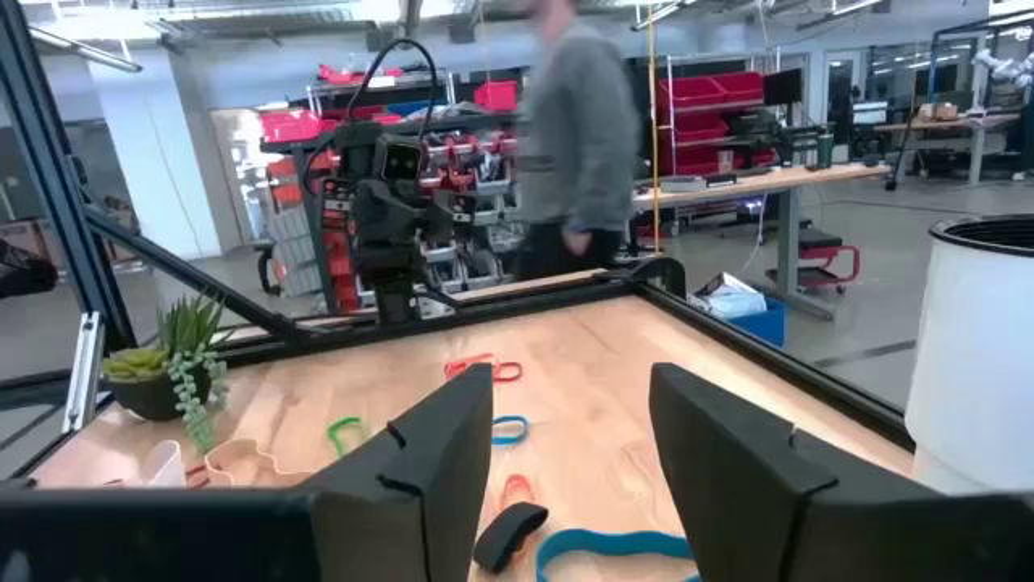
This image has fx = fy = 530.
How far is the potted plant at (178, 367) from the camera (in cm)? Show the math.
Actual span ≈ 14.1 cm
Endpoints: (149, 419), (217, 302)
Span in the image = sqrt((217 - 149)^2 + (419 - 302)^2) = 135 px
Distance = focal length * actual span / span in the image = 530 * 14.1 / 135 = 55.4 cm
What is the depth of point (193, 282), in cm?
66.6
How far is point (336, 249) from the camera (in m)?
2.454
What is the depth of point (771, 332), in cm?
233.9
